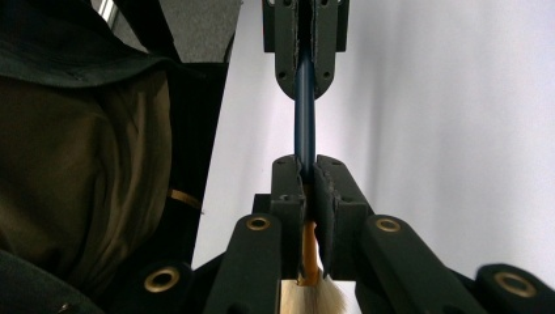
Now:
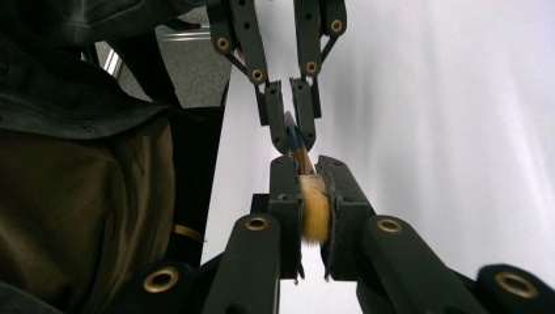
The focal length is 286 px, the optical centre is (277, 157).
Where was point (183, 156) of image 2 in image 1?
[182, 115]
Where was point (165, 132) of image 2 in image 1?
[162, 89]
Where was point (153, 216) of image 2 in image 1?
[148, 179]
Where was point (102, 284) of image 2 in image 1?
[93, 248]
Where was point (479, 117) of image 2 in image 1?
[530, 89]
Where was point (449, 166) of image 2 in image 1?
[487, 146]
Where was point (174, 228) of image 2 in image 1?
[170, 193]
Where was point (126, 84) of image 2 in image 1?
[122, 33]
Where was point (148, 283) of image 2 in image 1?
on the gripper
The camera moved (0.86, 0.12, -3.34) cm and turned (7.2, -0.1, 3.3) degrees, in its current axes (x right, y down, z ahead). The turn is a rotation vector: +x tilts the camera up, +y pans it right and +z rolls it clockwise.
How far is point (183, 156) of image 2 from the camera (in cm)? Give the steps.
In image 1: (182, 115)
Lens distortion: small
Without the rotation = (182, 115) rotated by (-7.2, 0.1, -3.3) degrees = (182, 157)
Disparity in x = 182 - 183 = -1 px, too small to triangulate
Depth by eye ≈ 42.4 cm
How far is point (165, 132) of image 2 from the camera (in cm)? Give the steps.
In image 1: (162, 89)
Lens distortion: small
Without the rotation = (162, 89) rotated by (-7.2, 0.1, -3.3) degrees = (162, 133)
Disparity in x = 162 - 165 = -3 px, too small to triangulate
Depth by eye ≈ 42.3 cm
